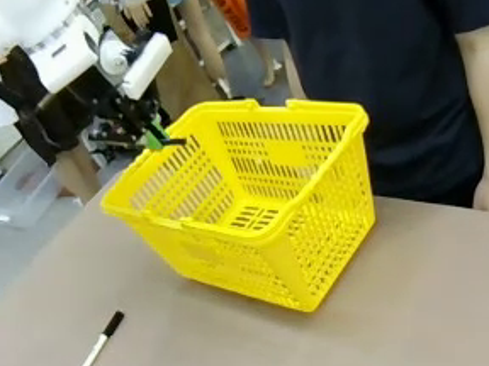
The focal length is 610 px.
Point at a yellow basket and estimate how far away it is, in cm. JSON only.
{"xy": [247, 234], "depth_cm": 70.0}
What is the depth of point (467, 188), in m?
1.07
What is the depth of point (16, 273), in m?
3.06
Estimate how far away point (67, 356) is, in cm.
97.2
